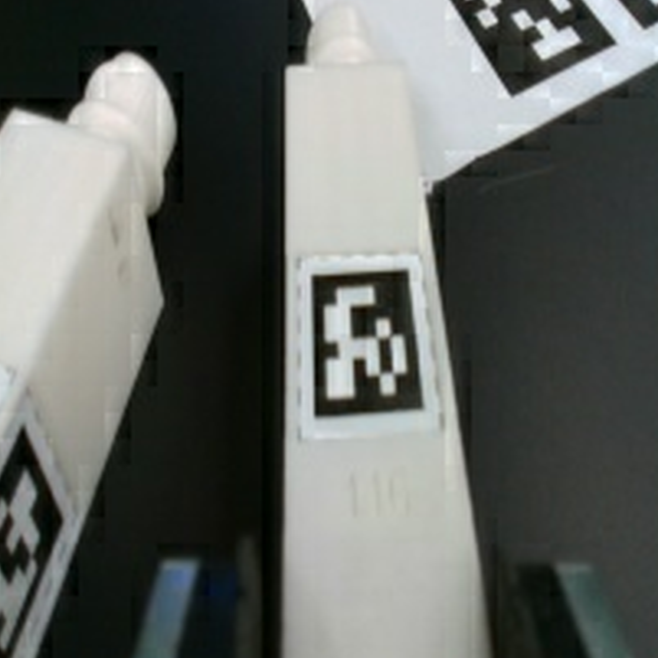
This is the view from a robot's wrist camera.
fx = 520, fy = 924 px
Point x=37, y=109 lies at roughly 17.4 centimetres from the camera.
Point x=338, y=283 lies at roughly 10.1 centimetres from the camera.
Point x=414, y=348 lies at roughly 9.4 centimetres from the camera.
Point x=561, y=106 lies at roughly 17.1 centimetres from the camera.
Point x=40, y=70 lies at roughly 18.2 centimetres from the camera.
